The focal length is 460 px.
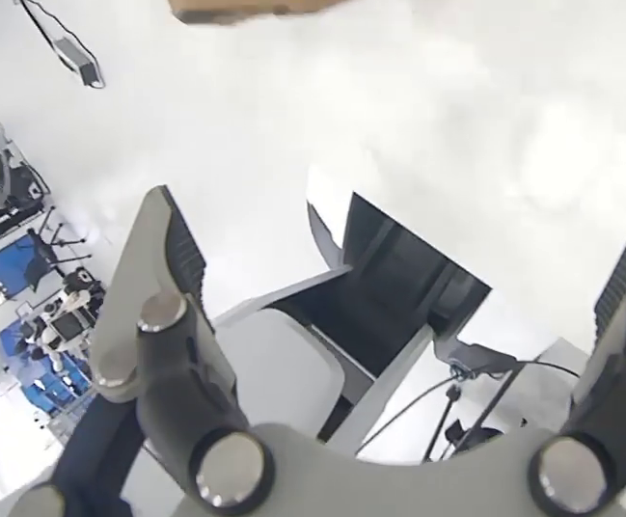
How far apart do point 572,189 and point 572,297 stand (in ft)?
0.23

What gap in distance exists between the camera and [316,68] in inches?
9.84

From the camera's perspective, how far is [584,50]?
0.14 m

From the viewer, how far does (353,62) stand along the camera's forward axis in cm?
22.6

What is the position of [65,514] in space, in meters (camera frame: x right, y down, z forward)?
(-0.035, 0.036, 0.078)

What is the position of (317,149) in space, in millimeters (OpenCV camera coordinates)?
(6, -71, 301)

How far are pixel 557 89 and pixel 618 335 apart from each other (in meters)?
0.13

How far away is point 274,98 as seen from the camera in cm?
29.7

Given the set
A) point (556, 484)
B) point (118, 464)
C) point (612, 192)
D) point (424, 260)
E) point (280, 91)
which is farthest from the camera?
point (424, 260)

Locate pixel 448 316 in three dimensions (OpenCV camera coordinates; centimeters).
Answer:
(27.5, 11.5, 91.5)

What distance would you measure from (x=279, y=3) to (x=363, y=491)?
121 millimetres

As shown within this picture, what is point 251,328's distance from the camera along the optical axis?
582 millimetres

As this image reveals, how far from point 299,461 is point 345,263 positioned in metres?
0.91

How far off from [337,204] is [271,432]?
95.0cm

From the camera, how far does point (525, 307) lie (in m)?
0.26

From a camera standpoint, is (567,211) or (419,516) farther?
(567,211)

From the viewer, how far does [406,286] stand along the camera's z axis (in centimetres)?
90.9

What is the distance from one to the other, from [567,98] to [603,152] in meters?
0.03

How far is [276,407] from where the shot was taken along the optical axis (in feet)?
1.70

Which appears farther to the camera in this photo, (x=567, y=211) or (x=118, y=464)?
(x=567, y=211)

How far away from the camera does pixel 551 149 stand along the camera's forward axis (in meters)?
0.18

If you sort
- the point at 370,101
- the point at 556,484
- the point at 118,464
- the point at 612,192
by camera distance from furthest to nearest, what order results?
the point at 370,101 > the point at 612,192 > the point at 118,464 > the point at 556,484

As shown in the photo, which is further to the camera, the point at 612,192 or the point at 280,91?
the point at 280,91
